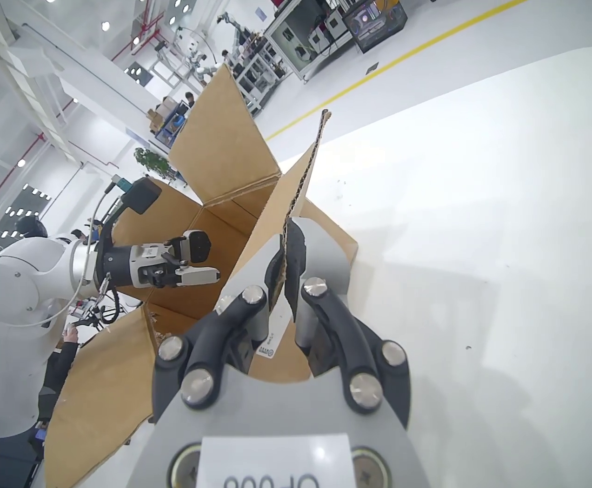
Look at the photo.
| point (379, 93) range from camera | 166.9 cm. |
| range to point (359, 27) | 215.3 cm. |
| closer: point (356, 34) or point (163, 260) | Point (163, 260). |
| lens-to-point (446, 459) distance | 14.6 cm. |
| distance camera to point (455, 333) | 18.6 cm. |
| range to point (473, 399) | 15.5 cm. |
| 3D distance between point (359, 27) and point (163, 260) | 307.3 cm. |
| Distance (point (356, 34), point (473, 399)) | 317.5 cm. |
